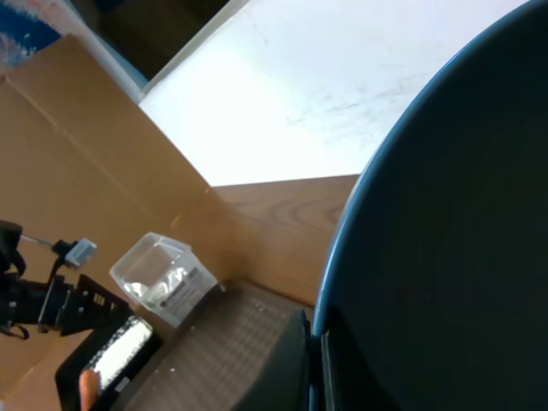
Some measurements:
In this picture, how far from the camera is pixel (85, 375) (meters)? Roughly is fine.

About 0.74 m

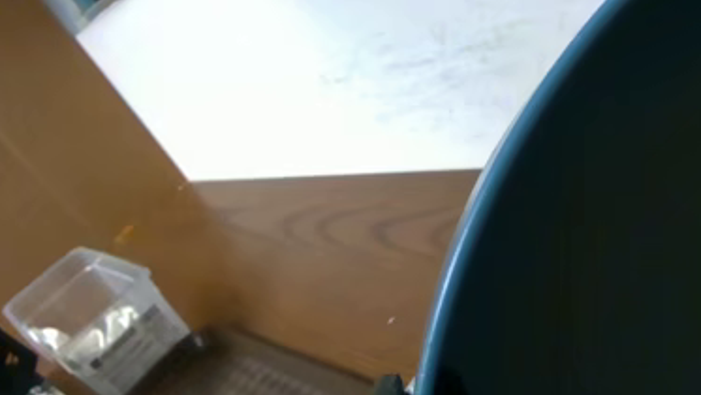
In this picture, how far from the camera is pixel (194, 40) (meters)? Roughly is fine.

About 0.92 m

